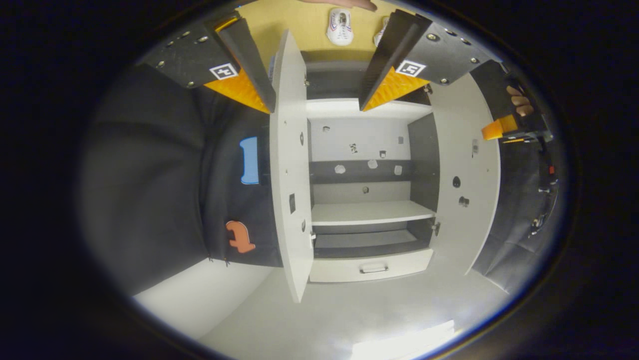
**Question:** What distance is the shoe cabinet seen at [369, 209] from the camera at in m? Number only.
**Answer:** 0.646

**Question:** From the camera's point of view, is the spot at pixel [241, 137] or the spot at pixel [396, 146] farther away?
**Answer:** spot at pixel [241, 137]

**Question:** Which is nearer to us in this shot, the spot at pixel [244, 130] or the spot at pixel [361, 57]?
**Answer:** spot at pixel [361, 57]

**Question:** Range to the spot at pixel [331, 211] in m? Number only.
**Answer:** 0.675

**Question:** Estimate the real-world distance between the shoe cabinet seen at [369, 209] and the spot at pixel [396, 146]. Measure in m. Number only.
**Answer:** 0.378

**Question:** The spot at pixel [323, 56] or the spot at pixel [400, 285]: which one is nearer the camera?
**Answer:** spot at pixel [323, 56]

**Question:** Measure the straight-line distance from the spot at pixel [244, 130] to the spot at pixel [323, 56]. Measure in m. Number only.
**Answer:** 0.675

